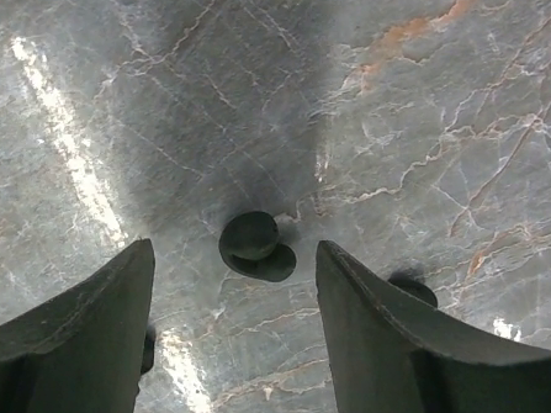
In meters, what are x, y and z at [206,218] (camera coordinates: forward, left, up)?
(0.158, 0.023, -0.004)

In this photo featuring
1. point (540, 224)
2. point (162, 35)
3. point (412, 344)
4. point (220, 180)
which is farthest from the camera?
point (540, 224)

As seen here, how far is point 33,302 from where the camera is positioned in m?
0.17

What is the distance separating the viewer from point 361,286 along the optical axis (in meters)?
0.11

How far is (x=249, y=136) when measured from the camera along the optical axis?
5.75 inches

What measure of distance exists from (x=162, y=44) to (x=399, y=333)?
96 millimetres

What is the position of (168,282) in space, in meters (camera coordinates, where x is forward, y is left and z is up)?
(0.168, 0.038, -0.027)

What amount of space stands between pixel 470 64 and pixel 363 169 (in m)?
0.04

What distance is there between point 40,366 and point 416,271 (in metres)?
0.14

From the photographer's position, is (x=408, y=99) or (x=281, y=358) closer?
(x=408, y=99)

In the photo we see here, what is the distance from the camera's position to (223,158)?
0.15 meters

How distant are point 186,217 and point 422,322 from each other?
89mm

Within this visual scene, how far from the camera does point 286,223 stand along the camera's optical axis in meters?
0.16

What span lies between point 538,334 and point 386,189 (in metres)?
0.10

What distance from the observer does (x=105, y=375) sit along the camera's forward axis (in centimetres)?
9.6

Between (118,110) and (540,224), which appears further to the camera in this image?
(540,224)

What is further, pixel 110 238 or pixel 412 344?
pixel 110 238

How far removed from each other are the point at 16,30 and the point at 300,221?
102mm

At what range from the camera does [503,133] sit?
6.18 inches

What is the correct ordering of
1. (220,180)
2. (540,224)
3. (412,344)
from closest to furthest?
1. (412,344)
2. (220,180)
3. (540,224)

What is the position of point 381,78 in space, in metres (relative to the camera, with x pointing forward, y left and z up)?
(0.143, -0.031, 0.038)

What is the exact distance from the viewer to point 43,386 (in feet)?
0.21

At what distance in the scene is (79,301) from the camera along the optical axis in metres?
0.10
